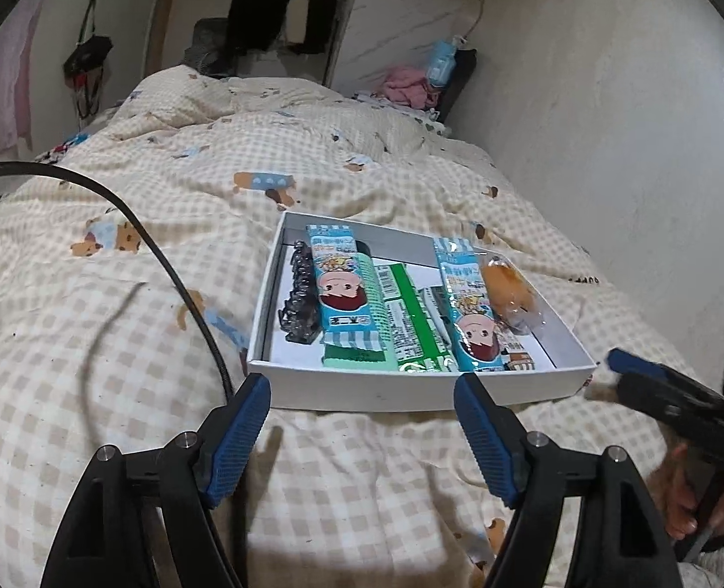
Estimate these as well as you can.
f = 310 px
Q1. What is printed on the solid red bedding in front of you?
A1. It isn't solid red; it's beige-and-white checked, with cartoon dogs.

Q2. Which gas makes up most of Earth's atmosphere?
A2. Nitrogen

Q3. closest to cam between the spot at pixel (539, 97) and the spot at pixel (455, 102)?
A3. spot at pixel (539, 97)

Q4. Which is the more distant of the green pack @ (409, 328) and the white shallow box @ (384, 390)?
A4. green pack

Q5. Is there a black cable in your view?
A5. Yes, on the left.

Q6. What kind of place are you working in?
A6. On a bed, in a bedroom.

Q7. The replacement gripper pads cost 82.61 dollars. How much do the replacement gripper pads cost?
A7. 82.61 dollars

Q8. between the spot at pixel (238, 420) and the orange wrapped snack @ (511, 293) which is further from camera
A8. orange wrapped snack @ (511, 293)

